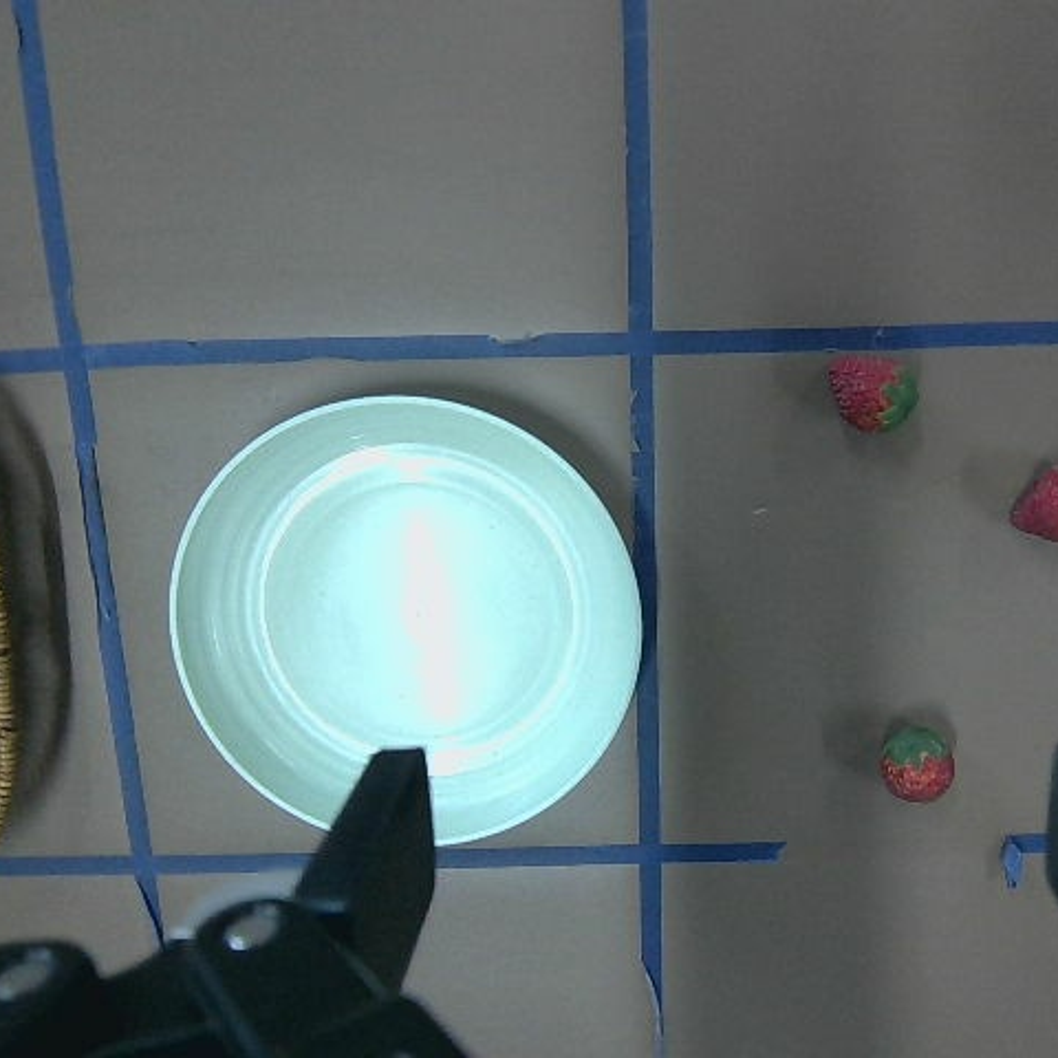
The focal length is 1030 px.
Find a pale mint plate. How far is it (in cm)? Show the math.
Pixel: (404, 574)
Opposite edges: (173, 583), (640, 651)
Span in the image = sqrt((640 - 173)**2 + (651 - 583)**2) = 472 px
Real span ~ 19.7 cm
Depth = focal length * real span / span in the image = 1030 * 19.7 / 472 = 43.0 cm
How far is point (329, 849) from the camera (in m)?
0.116
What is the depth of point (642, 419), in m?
0.439
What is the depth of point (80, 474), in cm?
44.3
